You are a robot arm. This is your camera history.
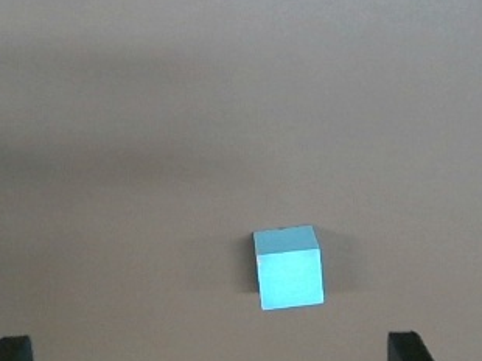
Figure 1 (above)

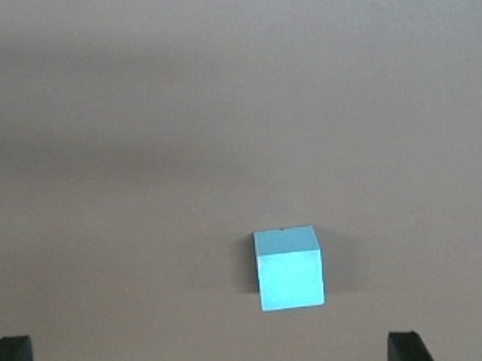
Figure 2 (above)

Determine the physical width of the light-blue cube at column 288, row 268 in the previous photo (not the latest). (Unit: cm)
6.5
